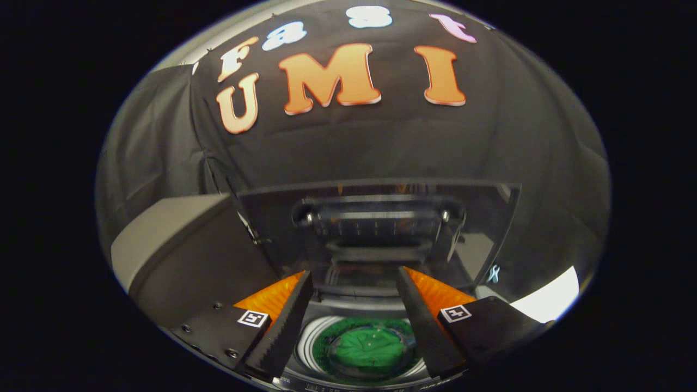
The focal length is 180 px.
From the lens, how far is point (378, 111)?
1.840ft

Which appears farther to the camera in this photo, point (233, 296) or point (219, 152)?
point (219, 152)

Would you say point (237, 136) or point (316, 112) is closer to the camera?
point (316, 112)

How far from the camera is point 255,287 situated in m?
0.258

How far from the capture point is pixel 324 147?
681mm

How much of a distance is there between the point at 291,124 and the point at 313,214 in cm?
62.2

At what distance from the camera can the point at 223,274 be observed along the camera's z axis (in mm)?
197

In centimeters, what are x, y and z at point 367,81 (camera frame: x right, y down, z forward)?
(5.1, -50.3, 49.9)

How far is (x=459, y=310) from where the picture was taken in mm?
65

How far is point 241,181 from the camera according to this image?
913 mm

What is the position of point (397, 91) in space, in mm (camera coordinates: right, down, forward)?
(158, -461, 504)

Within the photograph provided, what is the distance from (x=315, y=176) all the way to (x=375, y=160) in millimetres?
281

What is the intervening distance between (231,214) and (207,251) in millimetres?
83

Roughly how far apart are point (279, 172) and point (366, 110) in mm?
519

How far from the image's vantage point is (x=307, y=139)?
0.673 metres

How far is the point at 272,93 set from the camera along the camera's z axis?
0.568m

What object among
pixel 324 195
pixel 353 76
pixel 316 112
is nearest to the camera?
pixel 324 195
